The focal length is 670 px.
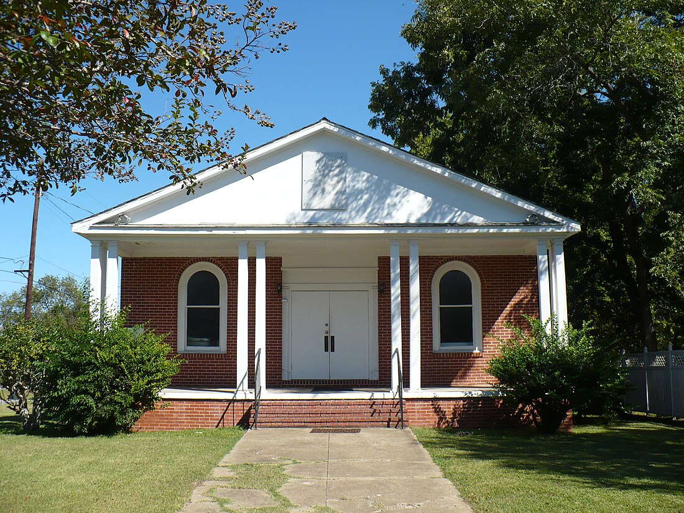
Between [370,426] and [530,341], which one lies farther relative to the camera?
[530,341]

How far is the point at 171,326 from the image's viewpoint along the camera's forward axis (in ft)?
53.7

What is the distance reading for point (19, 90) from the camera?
6863mm

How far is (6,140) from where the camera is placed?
7285mm

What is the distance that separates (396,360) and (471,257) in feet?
14.0

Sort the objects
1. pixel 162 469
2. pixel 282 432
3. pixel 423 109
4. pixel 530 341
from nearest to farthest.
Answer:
pixel 162 469, pixel 282 432, pixel 530 341, pixel 423 109

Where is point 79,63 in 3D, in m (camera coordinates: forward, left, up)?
(6.20, 2.44, 1.80)

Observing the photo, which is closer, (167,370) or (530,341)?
(167,370)

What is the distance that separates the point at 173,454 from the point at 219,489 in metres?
2.57

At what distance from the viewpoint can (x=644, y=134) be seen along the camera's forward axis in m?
17.6

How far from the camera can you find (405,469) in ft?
29.8

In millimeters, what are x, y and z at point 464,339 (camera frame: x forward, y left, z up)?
(16625, -3066, -2065)

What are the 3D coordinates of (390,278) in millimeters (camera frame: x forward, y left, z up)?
(16641, -1204, -559)

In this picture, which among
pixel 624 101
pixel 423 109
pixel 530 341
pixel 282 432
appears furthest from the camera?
pixel 423 109

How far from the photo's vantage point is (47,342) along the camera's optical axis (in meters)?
12.9

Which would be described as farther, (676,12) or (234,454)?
(676,12)

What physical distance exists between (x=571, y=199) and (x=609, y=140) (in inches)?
89.7

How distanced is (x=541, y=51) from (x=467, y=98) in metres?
4.61

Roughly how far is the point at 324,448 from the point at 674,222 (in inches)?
463

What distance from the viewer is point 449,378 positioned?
16375 mm

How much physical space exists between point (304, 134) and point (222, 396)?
5638mm

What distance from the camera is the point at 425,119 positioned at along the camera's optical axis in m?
26.4

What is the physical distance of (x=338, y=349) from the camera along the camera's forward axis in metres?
16.7
